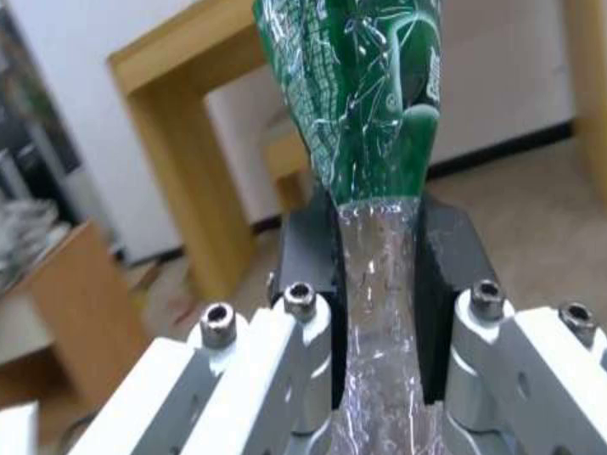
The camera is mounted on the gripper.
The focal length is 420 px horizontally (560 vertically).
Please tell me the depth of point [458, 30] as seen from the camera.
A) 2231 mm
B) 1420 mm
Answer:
B
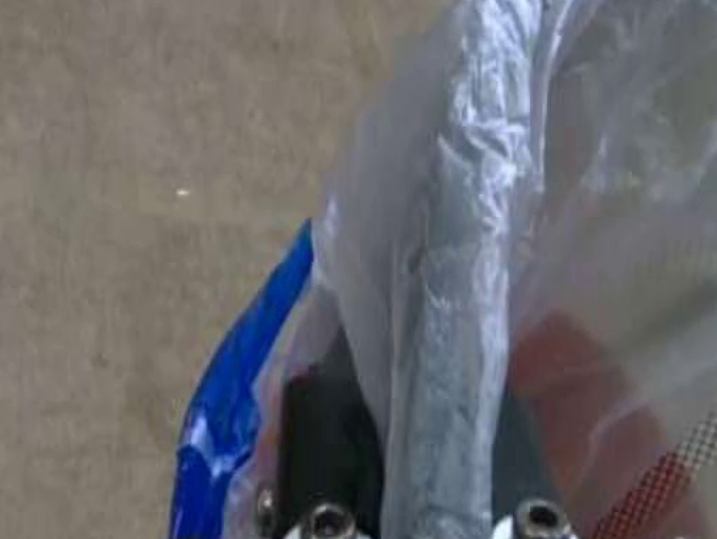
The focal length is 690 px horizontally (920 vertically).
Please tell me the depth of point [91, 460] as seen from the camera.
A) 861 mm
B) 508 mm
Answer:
B
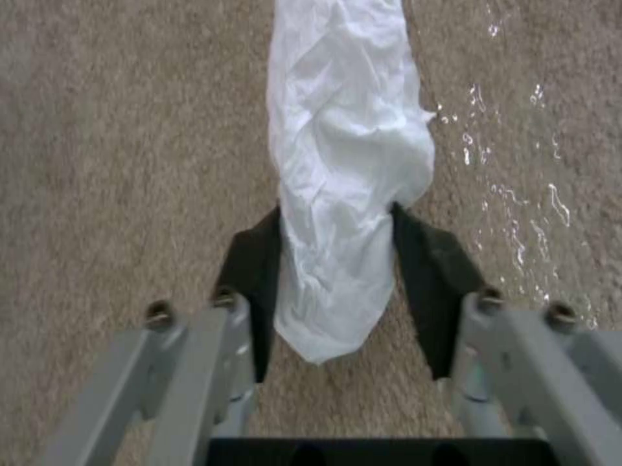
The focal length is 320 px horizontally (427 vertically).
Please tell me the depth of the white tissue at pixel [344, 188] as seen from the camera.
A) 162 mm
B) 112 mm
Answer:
B
